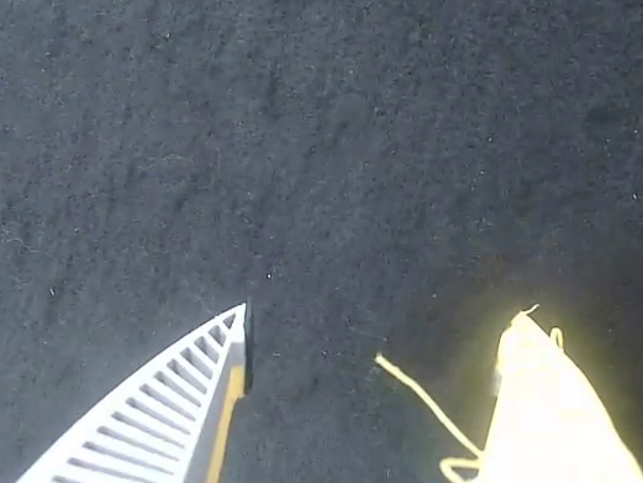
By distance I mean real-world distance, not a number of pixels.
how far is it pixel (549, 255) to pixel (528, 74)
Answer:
6.5 centimeters
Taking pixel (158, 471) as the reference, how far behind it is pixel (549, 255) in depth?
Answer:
10.4 centimeters
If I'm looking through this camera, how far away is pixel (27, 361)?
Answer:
20.5 centimeters
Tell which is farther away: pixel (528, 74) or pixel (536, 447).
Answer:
Pixel (528, 74)
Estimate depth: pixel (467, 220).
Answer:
19.4 centimeters
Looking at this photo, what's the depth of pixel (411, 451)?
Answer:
18.2 centimeters
